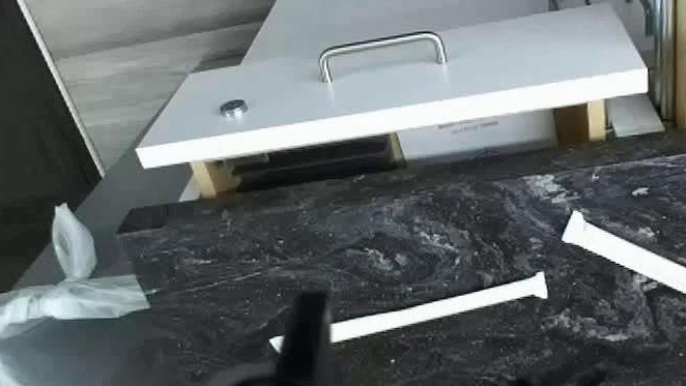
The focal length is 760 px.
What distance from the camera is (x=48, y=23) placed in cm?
157.7

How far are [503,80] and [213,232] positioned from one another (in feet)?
0.862

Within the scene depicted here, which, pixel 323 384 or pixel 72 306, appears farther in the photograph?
pixel 72 306

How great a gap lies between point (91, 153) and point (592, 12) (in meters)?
1.286

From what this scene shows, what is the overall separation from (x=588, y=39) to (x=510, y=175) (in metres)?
0.150

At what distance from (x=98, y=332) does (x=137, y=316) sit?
0.065 metres

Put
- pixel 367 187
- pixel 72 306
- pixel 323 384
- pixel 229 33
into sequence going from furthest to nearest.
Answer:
pixel 229 33 → pixel 72 306 → pixel 367 187 → pixel 323 384

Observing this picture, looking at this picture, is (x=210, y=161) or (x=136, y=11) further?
(x=136, y=11)

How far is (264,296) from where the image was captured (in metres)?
0.646

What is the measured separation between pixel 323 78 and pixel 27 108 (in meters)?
1.168

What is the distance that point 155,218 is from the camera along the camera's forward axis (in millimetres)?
641

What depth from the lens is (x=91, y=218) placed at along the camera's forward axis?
0.936 metres

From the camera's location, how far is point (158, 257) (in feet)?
2.095

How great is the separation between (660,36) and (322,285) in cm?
33.7

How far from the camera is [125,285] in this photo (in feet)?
2.659

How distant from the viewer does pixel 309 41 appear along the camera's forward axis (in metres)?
0.951

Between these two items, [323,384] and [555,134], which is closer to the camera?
[323,384]

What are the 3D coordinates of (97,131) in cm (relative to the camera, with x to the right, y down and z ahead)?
(-52.7, -13.0, 168.8)

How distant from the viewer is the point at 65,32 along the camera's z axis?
158.0 centimetres

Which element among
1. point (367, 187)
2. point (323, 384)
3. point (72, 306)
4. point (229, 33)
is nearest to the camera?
point (323, 384)

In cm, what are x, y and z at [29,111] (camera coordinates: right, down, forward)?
(-66.0, -17.1, 166.5)

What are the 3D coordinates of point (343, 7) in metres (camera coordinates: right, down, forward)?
(0.002, -0.247, 1.035)

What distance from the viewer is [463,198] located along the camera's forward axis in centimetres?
57.5
